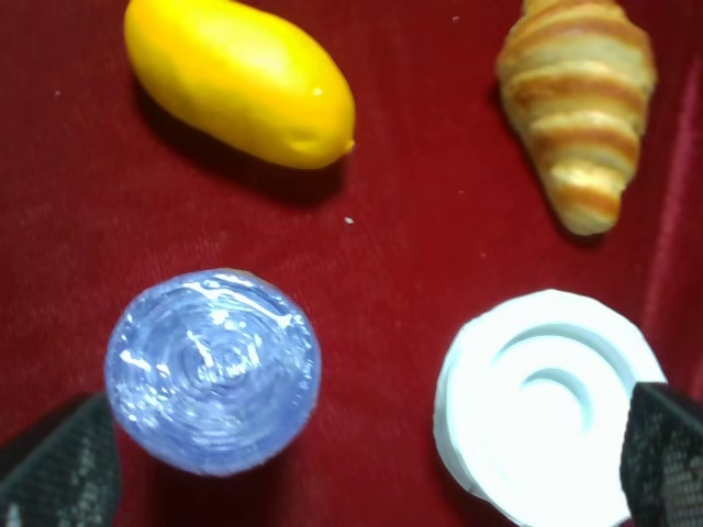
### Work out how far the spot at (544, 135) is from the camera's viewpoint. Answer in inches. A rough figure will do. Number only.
14

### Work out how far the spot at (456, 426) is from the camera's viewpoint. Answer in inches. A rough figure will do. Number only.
11

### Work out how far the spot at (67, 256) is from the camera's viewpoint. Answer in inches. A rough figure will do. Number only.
12

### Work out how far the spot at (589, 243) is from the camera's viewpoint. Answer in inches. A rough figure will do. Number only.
14

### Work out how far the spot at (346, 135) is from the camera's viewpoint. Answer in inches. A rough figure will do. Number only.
12

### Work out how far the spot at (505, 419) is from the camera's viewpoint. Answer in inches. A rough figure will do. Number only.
12

